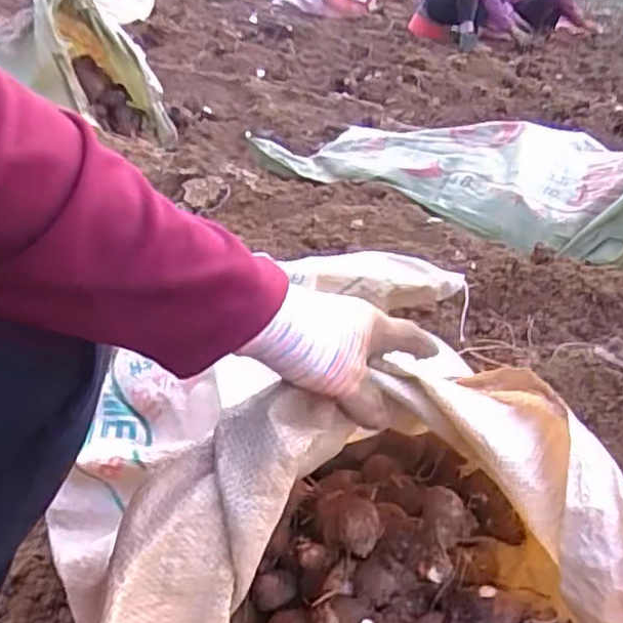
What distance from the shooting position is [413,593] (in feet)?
1.852

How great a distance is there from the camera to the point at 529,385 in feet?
1.743

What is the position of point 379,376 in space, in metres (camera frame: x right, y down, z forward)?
(0.048, 0.045, 0.481)

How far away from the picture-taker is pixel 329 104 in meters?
2.330

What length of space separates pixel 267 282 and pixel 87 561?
0.306 m

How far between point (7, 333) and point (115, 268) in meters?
0.092

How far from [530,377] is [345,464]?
0.251m

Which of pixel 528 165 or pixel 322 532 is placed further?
pixel 528 165

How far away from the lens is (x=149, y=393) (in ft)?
2.422

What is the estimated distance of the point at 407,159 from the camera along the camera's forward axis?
1539 mm

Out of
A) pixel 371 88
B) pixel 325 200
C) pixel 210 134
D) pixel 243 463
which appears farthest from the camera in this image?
pixel 371 88

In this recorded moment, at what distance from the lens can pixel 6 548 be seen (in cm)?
45.2

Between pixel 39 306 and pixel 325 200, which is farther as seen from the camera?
pixel 325 200

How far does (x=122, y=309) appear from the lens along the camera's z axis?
0.380m

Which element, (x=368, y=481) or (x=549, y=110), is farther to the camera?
(x=549, y=110)

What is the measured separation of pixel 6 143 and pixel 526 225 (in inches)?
45.51

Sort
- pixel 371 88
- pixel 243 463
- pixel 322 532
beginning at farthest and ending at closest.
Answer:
pixel 371 88
pixel 322 532
pixel 243 463

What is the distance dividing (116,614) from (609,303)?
878 mm

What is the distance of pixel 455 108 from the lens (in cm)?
256.2

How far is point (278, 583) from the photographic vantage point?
618mm

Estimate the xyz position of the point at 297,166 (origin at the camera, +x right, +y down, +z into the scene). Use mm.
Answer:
(-24, -312, 1532)

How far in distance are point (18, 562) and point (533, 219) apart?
105.6cm

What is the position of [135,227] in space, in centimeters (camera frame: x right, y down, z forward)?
(-8.6, -4.2, 36.8)
